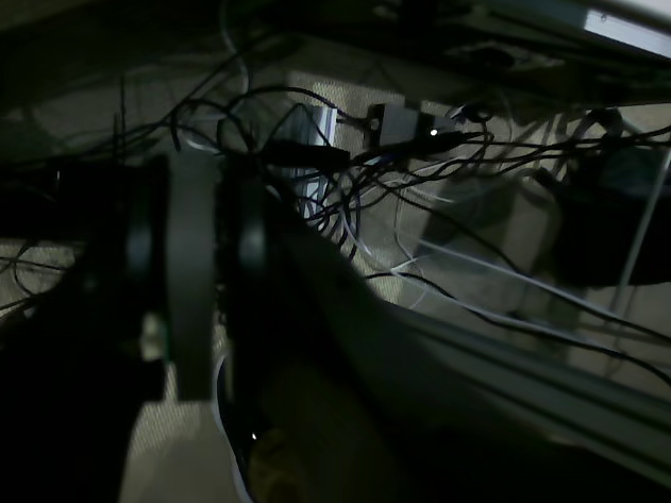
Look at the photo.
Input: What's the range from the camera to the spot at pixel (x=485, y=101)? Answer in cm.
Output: around 102.1 cm
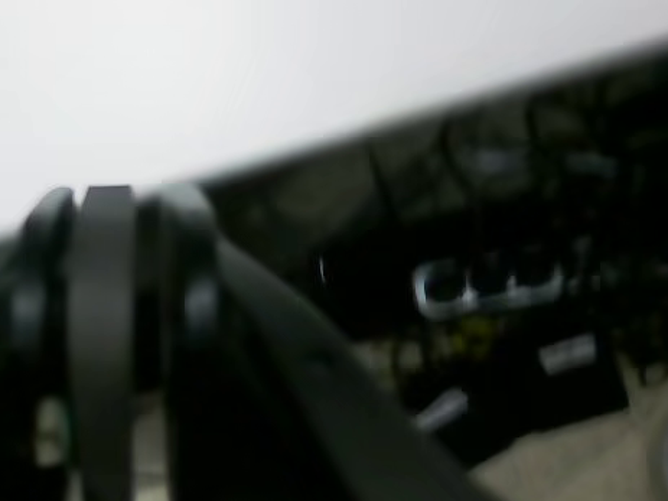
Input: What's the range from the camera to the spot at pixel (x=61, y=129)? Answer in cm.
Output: around 14.9 cm
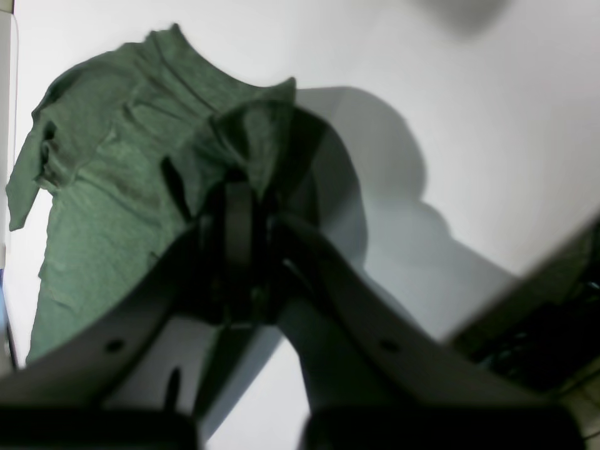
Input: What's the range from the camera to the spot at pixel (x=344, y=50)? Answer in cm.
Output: around 12.7 cm
